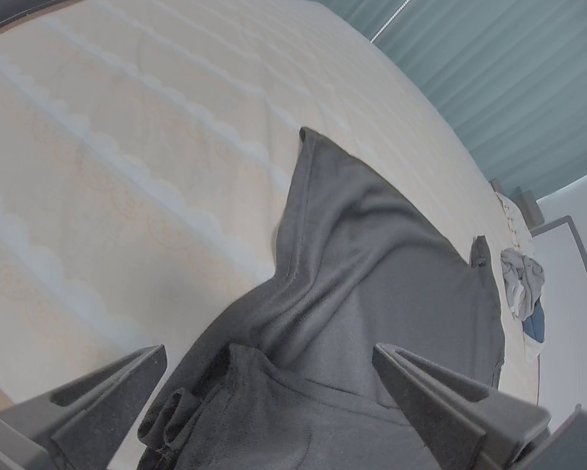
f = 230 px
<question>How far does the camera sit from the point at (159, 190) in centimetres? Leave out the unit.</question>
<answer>12.3</answer>
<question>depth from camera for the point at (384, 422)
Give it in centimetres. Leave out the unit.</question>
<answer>13.5</answer>
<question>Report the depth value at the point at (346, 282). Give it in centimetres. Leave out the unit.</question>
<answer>16.7</answer>
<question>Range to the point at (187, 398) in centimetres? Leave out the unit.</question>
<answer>8.2</answer>
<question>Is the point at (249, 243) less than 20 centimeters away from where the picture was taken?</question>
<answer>Yes.</answer>
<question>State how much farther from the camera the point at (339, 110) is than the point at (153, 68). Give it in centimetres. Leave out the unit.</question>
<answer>14.1</answer>
